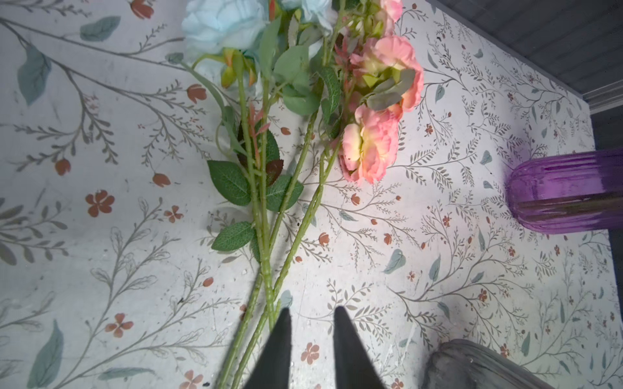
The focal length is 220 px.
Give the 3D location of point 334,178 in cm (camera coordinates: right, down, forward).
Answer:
(2.3, -1.6, 22.6)

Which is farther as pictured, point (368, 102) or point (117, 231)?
point (368, 102)

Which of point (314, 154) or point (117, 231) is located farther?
point (314, 154)

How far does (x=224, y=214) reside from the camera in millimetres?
182

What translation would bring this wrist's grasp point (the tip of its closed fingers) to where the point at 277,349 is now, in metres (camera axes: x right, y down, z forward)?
(-0.010, -0.005, -0.024)

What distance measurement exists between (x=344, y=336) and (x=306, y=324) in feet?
0.447

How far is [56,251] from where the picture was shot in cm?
14.1

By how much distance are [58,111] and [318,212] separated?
0.204 m

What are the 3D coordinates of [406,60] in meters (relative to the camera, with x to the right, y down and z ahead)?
(0.084, -0.112, 0.195)

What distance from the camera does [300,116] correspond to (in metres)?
0.220

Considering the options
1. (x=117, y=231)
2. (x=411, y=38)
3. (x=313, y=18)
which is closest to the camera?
(x=117, y=231)

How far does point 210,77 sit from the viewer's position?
7.24 inches

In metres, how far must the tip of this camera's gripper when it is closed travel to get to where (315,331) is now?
0.122

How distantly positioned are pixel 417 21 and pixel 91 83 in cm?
37.8

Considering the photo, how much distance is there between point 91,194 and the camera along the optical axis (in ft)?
0.497

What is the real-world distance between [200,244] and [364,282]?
0.157 metres

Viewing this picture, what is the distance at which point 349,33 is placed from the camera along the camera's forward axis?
0.242 m

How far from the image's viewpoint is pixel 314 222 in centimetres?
21.1

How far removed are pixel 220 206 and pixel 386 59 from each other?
0.189 meters

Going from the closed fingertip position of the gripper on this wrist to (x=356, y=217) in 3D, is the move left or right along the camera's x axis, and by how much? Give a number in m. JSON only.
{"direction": "right", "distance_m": 0.048}

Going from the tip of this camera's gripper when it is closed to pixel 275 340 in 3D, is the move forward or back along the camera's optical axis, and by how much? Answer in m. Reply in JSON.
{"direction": "back", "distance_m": 0.021}

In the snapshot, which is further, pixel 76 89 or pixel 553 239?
pixel 553 239

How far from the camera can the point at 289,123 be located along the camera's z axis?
0.705 ft

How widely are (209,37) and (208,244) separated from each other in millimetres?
140

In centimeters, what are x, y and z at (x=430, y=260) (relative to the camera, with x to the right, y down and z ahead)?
(14.1, 7.3, 26.0)

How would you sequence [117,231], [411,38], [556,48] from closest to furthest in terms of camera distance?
[117,231] < [411,38] < [556,48]

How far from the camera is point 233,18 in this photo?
5.76 inches
